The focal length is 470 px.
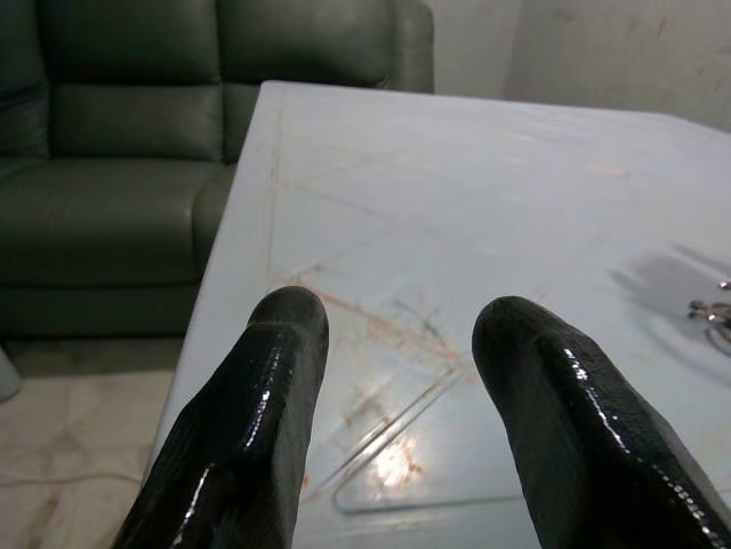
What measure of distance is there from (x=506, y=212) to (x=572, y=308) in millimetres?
135

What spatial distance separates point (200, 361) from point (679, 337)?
9.35 inches

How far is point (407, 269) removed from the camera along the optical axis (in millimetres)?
281

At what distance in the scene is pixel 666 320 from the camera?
25.3 centimetres

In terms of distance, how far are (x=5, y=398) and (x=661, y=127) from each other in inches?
54.86

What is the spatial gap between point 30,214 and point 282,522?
43.61 inches

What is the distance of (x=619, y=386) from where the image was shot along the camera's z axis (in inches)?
2.66

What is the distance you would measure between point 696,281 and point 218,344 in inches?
11.44

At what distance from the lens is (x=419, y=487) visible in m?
0.155

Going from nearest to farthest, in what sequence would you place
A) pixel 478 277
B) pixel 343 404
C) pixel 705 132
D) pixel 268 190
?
pixel 343 404 < pixel 478 277 < pixel 268 190 < pixel 705 132

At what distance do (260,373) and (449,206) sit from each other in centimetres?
32.4

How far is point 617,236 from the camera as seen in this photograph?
35.0cm

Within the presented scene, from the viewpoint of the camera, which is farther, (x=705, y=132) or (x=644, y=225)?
(x=705, y=132)

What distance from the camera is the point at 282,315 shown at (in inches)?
3.36

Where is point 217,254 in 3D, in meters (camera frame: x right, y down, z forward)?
(-0.091, -0.010, 0.278)

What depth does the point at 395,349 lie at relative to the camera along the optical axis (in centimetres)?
21.5

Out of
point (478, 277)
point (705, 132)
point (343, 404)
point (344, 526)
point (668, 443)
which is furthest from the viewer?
point (705, 132)

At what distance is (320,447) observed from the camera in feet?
0.542

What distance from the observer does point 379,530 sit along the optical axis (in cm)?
14.1

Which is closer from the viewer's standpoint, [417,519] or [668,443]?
[668,443]

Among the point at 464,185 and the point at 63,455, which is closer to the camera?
the point at 464,185

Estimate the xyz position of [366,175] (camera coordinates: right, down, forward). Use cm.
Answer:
(-0.3, -8.7, 42.4)

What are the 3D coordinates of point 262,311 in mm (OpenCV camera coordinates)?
(-21, 8, 89)
